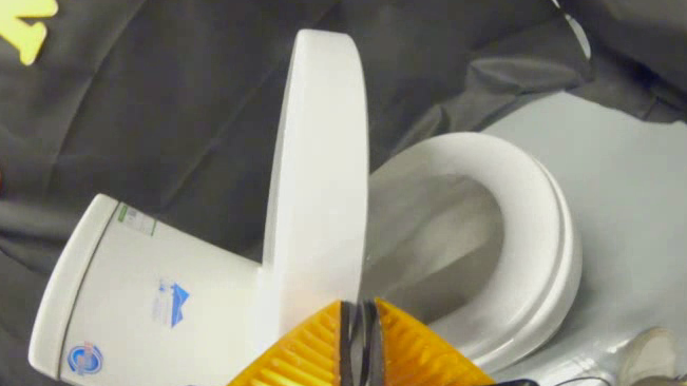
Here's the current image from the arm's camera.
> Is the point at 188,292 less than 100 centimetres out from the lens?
yes
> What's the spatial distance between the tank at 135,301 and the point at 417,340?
47.3 centimetres
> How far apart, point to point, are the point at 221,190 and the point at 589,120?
115.3 centimetres
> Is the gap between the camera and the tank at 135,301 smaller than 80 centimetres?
yes
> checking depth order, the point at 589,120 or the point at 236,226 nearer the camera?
the point at 589,120
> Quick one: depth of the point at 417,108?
106.5 centimetres
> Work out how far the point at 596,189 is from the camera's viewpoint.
61.5 centimetres
